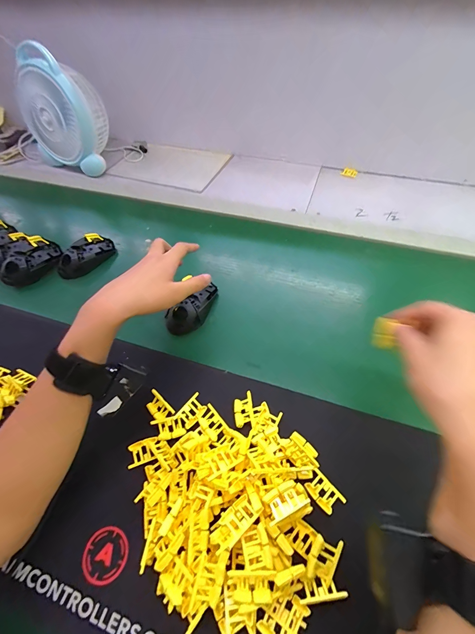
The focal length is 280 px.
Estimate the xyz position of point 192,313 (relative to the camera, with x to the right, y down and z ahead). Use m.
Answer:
(-0.073, -0.005, 0.458)

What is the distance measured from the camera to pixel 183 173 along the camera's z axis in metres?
0.893

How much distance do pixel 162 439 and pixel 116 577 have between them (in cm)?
13.5

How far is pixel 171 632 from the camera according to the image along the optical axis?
0.267 metres

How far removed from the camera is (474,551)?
19.1cm

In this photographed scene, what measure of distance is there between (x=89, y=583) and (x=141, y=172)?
926 millimetres

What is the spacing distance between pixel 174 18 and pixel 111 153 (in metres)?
0.470

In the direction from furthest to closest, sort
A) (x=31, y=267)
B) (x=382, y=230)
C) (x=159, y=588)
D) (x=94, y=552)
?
(x=382, y=230) → (x=31, y=267) → (x=94, y=552) → (x=159, y=588)

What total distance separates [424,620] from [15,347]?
1.893 feet

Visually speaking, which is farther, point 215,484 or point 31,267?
point 31,267

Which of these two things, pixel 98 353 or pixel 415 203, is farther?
pixel 415 203

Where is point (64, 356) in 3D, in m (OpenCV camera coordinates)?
(-0.176, 0.040, 0.289)

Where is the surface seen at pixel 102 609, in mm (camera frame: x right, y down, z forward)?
(-133, 288, 279)

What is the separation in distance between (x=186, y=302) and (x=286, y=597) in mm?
371

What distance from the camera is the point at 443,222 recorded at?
2.086 feet

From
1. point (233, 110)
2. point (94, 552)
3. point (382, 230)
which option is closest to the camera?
point (94, 552)

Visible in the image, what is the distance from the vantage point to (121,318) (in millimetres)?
310

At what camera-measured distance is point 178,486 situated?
0.328 m

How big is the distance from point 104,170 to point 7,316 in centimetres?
52.9

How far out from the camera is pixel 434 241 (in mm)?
609

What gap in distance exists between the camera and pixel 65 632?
0.895ft

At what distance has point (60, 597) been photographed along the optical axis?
0.285 m

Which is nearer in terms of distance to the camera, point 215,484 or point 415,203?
point 215,484
